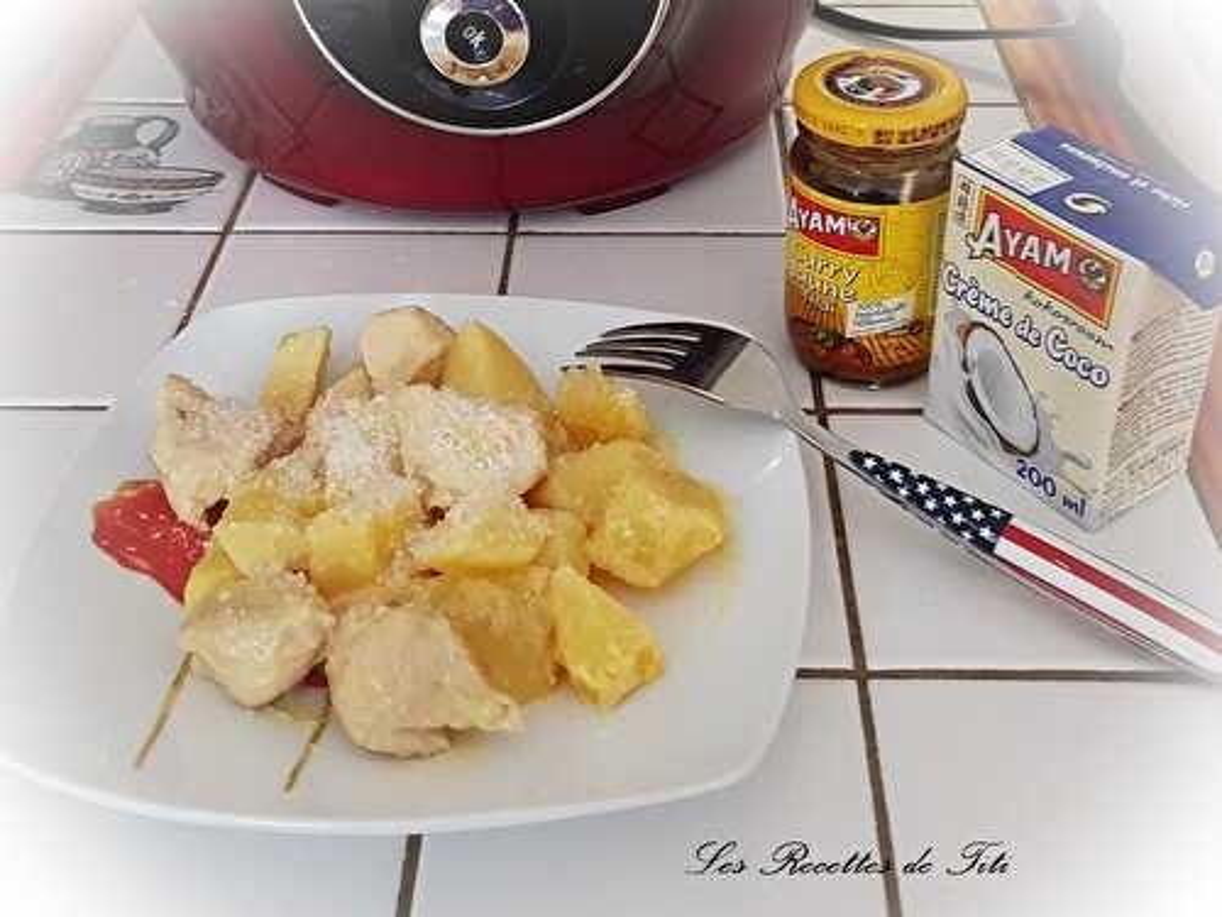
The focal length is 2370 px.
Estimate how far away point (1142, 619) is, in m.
0.669
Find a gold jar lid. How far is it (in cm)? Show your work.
Position in the image: (881, 99)
Edges: (795, 94), (966, 103)
Size in the image = sqrt((966 - 795)**2 + (103 - 94)**2) = 171 px
True size ~ 5.3 cm
Depth = focal length * true size / size in the image = 2370 * 5.3 / 171 = 73.5 cm
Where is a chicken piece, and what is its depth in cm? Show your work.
Position in the image: (409, 681)
Edges: (331, 644), (516, 729)
Size in the image = sqrt((516 - 331)**2 + (729 - 644)**2) = 204 px
True size ~ 5.4 cm
Depth = focal length * true size / size in the image = 2370 * 5.4 / 204 = 62.7 cm
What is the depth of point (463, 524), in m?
0.666
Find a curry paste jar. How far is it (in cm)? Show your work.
Position in the image: (868, 211)
Edges: (854, 380), (883, 52)
Size in the image = sqrt((883 - 854)**2 + (380 - 52)**2) = 329 px
True size ~ 10.3 cm
Depth = focal length * true size / size in the image = 2370 * 10.3 / 329 = 74.2 cm
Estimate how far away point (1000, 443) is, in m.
0.743
